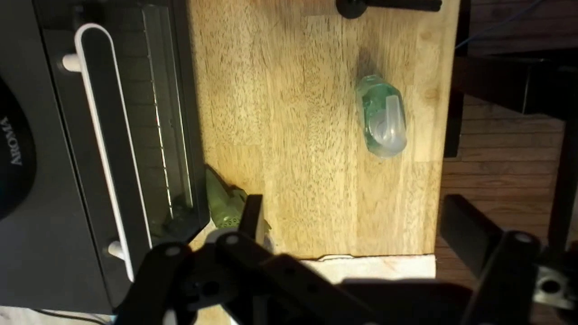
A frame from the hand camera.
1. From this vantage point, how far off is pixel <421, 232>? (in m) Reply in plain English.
About 0.458 m.
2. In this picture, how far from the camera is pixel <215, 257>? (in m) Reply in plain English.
Close to 0.112 m.
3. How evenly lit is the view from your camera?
The middle of the view is fairly bright, while the right side and bottom edge are much darker.
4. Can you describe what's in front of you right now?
I'm looking down at a light wooden surface with a small, clear bottle-like container holding something green. On the left is a black appliance with a long white handle, and a green object sits beside it near the bottom. Dark gripper parts show along the lower edge, and a brown slatted floor is visible on the right.
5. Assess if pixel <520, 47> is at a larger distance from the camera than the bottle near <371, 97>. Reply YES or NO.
YES
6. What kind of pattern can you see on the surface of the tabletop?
Light wood grain
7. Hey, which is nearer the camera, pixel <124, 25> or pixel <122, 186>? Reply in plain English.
Pixel <122, 186> is the nearer one.
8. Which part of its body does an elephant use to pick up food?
Its trunk
